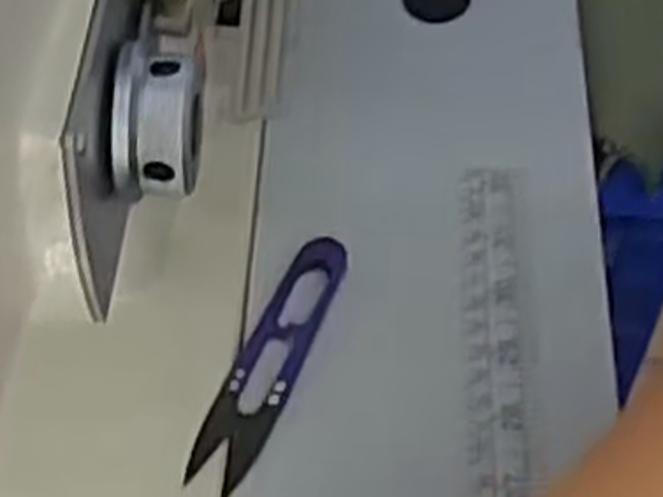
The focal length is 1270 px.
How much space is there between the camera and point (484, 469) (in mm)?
408

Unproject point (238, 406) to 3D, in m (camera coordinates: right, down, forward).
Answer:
(-0.031, 0.052, 0.415)

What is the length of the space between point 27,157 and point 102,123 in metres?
0.038

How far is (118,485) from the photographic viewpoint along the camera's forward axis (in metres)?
0.396

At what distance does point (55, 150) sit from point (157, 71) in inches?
1.78

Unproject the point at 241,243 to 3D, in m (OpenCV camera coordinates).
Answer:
(-0.034, -0.002, 0.480)

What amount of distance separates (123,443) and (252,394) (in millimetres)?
45

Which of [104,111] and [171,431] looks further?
[171,431]

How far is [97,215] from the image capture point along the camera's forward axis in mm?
309

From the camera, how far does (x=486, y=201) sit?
1.571 feet

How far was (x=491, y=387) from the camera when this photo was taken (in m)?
0.426

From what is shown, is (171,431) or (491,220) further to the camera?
(491,220)

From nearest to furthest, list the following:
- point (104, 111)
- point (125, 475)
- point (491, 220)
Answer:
point (104, 111) → point (125, 475) → point (491, 220)

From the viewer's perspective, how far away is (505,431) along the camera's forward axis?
416mm

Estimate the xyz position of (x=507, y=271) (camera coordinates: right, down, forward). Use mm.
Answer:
(62, 8, 457)

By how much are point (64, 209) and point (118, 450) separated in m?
0.149

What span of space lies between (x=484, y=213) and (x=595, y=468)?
0.635ft

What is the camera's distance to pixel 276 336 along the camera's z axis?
16.99 inches

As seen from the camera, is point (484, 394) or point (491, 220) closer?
point (484, 394)

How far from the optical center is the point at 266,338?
1.416 ft

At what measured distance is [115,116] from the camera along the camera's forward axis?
29.7 cm

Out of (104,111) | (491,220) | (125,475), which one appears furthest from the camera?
(491,220)
